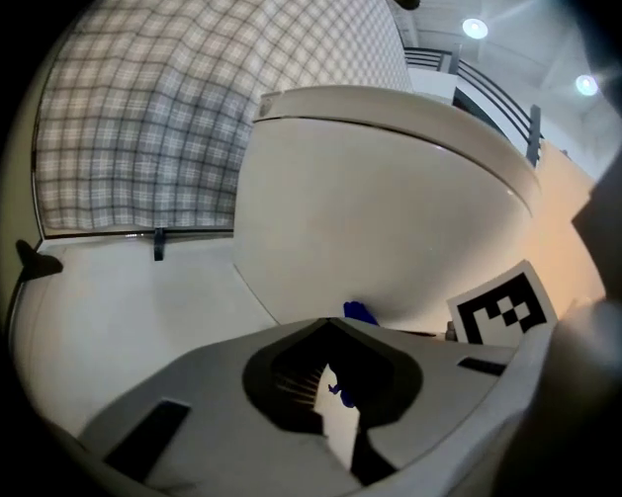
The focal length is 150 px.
- the spot at x=251, y=274 camera distance: 39 cm.
- the spot at x=263, y=278 distance to camera: 36 cm.
- viewer distance to the spot at x=204, y=196: 43 cm.
- the spot at x=307, y=328 depth (from camera): 9 cm.
- depth at the spot at x=252, y=138: 31 cm.
- the spot at x=197, y=288 camera range: 34 cm.
